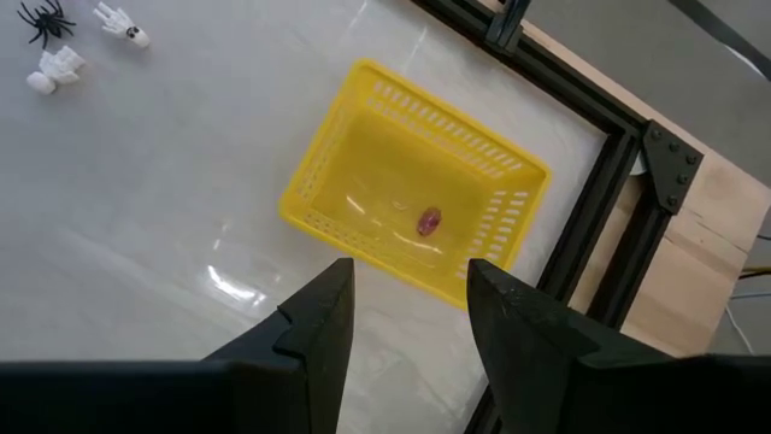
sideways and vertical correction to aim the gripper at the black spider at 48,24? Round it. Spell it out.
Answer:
left: twenty-three centimetres; up: eight centimetres
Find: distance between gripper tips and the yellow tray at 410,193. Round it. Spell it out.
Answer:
twenty centimetres
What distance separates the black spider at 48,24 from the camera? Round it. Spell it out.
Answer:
twenty-six centimetres
